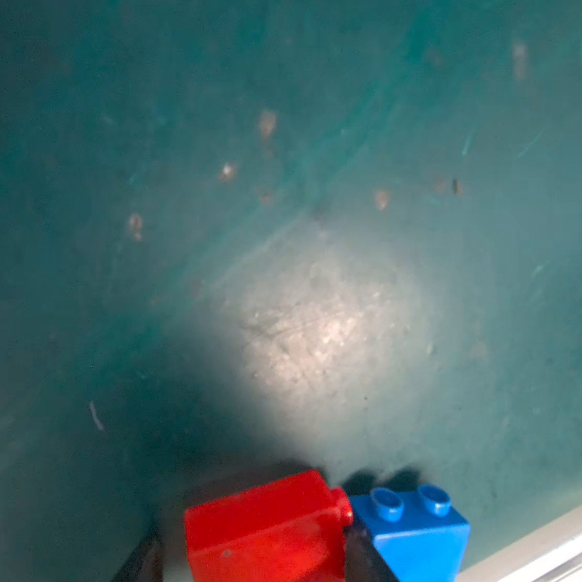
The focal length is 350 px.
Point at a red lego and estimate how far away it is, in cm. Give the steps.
Position in the image: (265, 537)
Edge pixels: (194, 580), (343, 534)
Size in pixels = sqrt((343 - 194)^2 + (580 - 534)^2) = 156 px
True size: about 3.9 cm
Distance from the camera = focal length * true size / size in pixels = 350 * 3.9 / 156 = 8.8 cm
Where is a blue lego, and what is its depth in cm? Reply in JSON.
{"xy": [415, 526], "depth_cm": 9.8}
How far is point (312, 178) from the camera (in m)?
0.079
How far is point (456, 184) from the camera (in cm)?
8.7
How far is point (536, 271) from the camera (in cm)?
10.1
